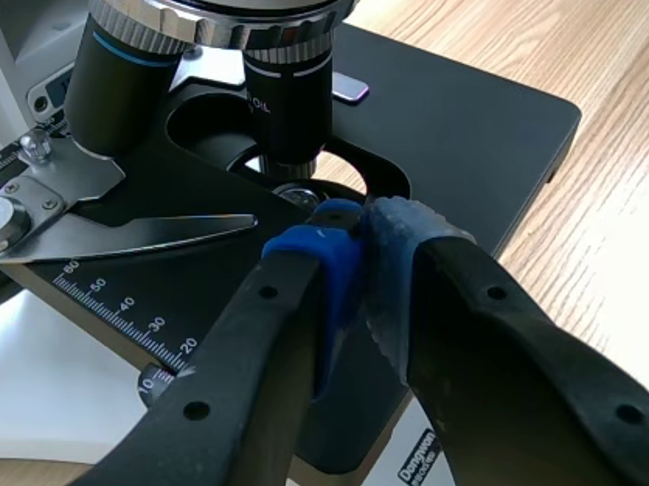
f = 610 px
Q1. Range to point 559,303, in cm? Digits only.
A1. 36.2

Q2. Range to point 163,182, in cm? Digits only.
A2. 16.9

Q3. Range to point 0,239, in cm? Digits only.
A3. 15.2

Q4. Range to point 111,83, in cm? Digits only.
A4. 13.9

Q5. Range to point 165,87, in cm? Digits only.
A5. 14.6

